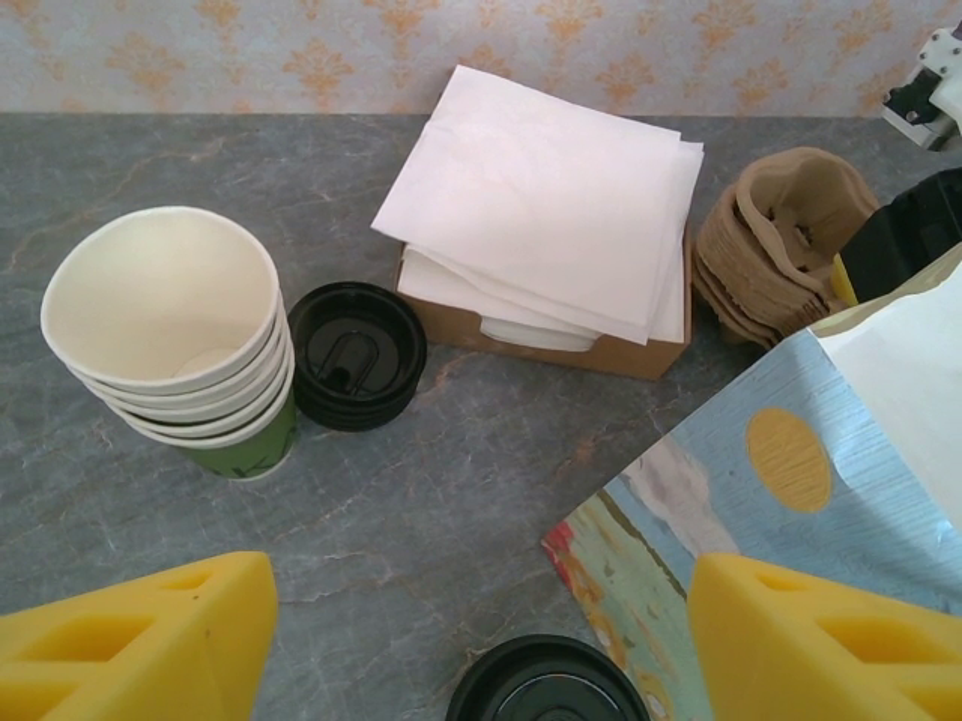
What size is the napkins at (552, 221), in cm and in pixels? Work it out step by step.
True size ≈ 21.7 cm
Endpoints: (399, 174), (682, 262)
Size in pixels = sqrt((682 - 399)^2 + (262 - 174)^2) = 296 px
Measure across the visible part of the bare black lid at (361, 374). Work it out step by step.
True size ≈ 9.6 cm
Endpoints: (355, 283), (365, 430)
Size in pixels = sqrt((365 - 355)^2 + (430 - 283)^2) = 147 px
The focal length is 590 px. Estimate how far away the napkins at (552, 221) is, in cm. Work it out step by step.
Depth = focal length * true size / size in pixels = 590 * 21.7 / 296 = 43.3 cm
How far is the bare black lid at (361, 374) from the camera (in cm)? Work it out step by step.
Depth = focal length * true size / size in pixels = 590 * 9.6 / 147 = 38.5 cm
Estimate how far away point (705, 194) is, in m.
0.554
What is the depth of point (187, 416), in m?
0.253
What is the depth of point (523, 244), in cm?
41.9
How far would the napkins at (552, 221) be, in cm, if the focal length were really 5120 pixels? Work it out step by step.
Depth = focal length * true size / size in pixels = 5120 * 21.7 / 296 = 375.4 cm
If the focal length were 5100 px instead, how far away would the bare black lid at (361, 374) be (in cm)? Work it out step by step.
Depth = focal length * true size / size in pixels = 5100 * 9.6 / 147 = 333.1 cm
